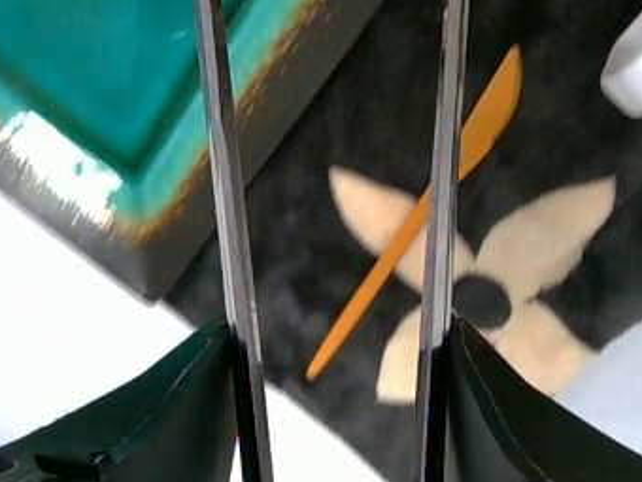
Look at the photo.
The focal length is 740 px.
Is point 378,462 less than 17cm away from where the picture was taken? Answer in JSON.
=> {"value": false}
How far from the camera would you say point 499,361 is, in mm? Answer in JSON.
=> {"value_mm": 115}
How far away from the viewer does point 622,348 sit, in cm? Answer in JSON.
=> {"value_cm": 33}
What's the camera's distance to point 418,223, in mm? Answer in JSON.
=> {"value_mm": 319}
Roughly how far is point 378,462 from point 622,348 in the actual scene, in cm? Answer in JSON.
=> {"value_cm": 14}
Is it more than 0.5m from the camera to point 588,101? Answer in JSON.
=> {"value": false}
